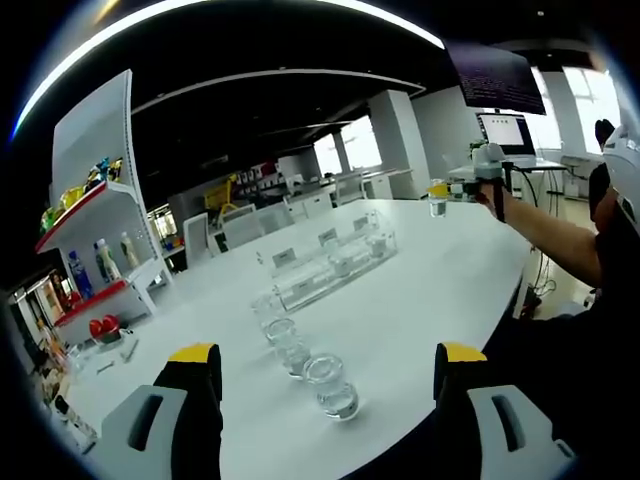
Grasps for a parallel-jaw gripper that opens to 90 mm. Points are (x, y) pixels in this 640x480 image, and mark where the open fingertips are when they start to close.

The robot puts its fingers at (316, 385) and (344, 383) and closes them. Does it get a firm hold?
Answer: No

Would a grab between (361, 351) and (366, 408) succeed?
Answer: No

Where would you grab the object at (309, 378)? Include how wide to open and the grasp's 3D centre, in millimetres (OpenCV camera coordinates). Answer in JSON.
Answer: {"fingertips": [[303, 396], [357, 373]], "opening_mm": 60, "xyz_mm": [5, 139, 176]}

